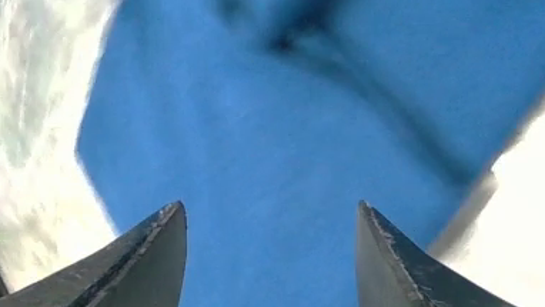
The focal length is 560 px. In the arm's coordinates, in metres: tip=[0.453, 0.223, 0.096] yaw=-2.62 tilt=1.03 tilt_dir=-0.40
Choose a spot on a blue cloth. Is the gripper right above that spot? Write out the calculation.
Blue cloth: pixel (328, 43)
Spot straight below the gripper: (422, 181)
Offset right in the picture ≈ -0.043 m
Offset up in the picture ≈ 0.050 m
Picture right, in the arm's axes = (cos(yaw), sin(yaw)) = (cos(-2.62), sin(-2.62)) = (-0.867, -0.498)
Picture up, in the arm's axes = (-sin(yaw), cos(yaw)) = (0.498, -0.867)
Move = offset right * picture right + offset up * picture up = -0.043 * (-0.867, -0.498) + 0.050 * (0.498, -0.867) = (0.062, -0.022) m
Goal = tip + move = (0.453, 0.223) + (0.062, -0.022) = (0.515, 0.201) m
Distance to move = sqrt(0.062^2 + (-0.022)^2) = 0.066 m
Lined up (within 0.02 m)? 0.066 >= 0.02, so no
